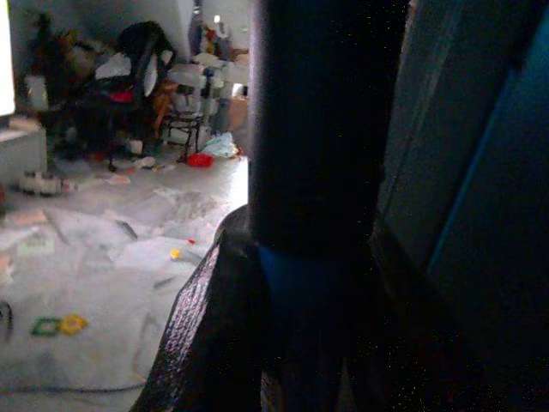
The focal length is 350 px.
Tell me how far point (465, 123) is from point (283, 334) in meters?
0.37

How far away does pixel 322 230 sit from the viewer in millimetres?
61

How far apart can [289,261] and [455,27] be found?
0.36 metres

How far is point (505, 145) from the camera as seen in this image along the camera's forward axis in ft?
1.19

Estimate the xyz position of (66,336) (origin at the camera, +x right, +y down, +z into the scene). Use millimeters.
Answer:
(-640, 409, 1075)

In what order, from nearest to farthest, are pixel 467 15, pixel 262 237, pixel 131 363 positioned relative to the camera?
1. pixel 262 237
2. pixel 467 15
3. pixel 131 363

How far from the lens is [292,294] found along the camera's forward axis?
66 millimetres

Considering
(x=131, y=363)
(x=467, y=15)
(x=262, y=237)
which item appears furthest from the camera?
(x=131, y=363)

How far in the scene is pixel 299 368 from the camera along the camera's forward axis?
7.1 cm

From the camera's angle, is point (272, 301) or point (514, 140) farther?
point (514, 140)

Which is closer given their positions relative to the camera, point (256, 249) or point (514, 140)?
point (256, 249)

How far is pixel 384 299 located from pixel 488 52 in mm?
372

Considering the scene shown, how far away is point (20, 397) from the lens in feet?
2.85

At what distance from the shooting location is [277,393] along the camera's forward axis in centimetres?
7.5

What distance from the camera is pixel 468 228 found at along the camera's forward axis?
0.40 m

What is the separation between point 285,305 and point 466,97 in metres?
0.37

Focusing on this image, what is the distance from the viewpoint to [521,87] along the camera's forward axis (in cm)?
34.1

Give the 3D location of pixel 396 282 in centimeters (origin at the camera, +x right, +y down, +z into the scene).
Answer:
(2.2, 1.4, 6.1)

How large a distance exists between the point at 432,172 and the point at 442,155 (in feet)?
0.07

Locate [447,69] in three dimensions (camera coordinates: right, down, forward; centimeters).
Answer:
(17.3, -13.4, 34.5)

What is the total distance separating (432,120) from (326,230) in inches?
14.09

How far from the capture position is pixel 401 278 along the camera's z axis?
61 millimetres
